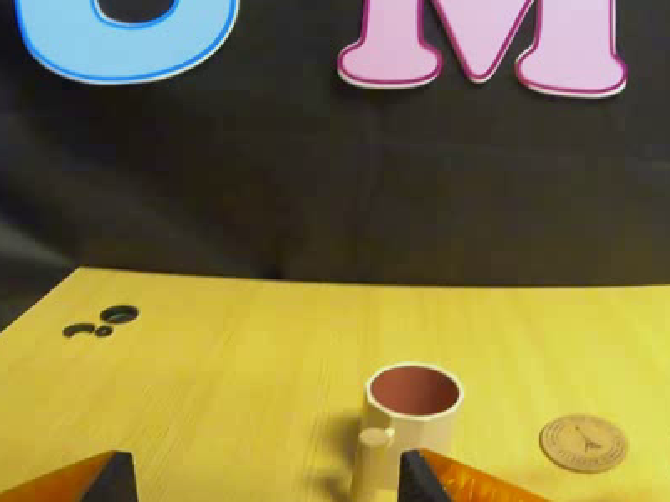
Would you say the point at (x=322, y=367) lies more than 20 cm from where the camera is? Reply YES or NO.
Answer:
YES.
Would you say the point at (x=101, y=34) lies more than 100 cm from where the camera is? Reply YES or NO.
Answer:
NO.
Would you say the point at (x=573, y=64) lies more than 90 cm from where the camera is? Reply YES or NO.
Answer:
NO.
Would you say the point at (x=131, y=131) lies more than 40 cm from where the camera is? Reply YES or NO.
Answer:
YES.
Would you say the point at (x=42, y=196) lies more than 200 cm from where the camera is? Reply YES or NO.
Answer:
NO.
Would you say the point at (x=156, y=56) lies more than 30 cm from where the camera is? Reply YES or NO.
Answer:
YES.
